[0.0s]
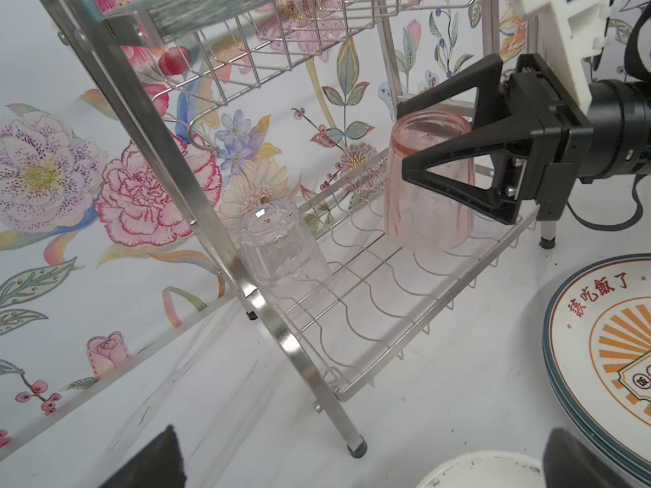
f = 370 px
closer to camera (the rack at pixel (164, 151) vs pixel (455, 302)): the rack at pixel (164, 151)
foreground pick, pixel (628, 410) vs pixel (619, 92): pixel (619, 92)
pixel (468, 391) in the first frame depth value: 33.2 cm
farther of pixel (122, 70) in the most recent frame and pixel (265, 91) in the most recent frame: pixel (265, 91) in the most recent frame
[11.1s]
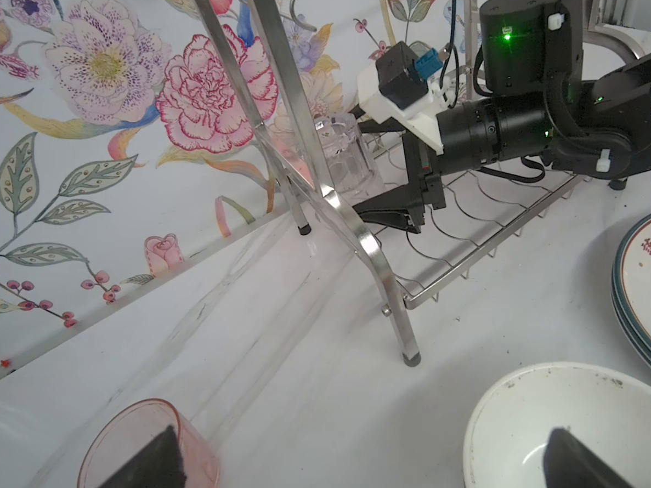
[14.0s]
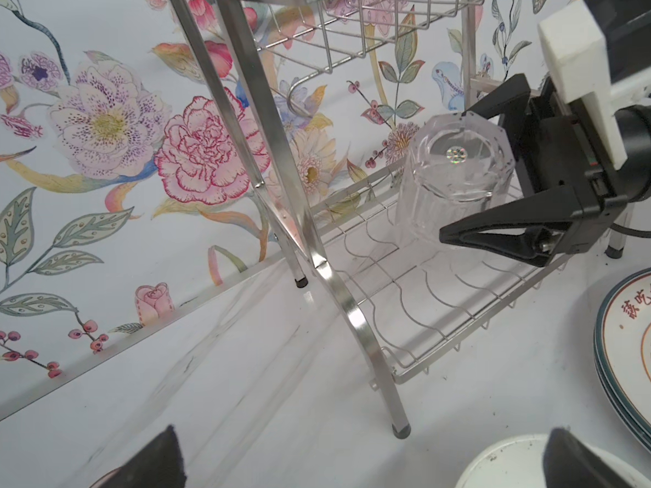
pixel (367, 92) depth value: 56.7 cm
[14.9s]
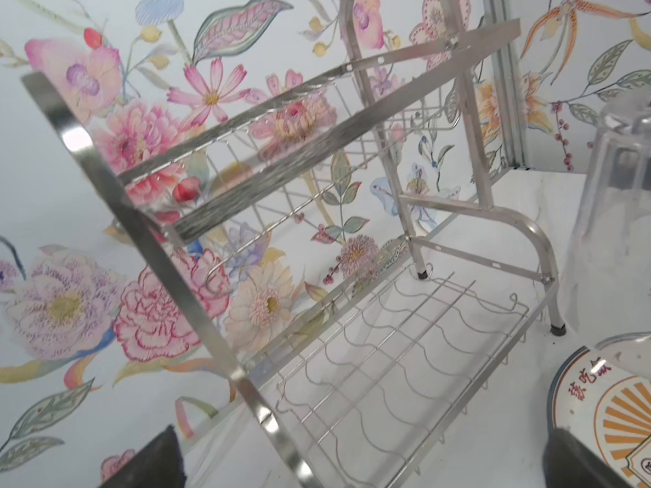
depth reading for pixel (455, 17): 32.9 cm
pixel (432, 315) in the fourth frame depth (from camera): 53.6 cm
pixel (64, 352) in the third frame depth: 53.0 cm
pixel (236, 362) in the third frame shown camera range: 44.2 cm
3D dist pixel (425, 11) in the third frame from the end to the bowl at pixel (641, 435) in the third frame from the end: 56.6 cm
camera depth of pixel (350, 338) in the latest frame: 56.9 cm
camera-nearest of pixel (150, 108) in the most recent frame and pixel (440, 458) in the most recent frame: pixel (440, 458) in the most recent frame
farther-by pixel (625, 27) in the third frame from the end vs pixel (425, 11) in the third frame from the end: 12.5 cm
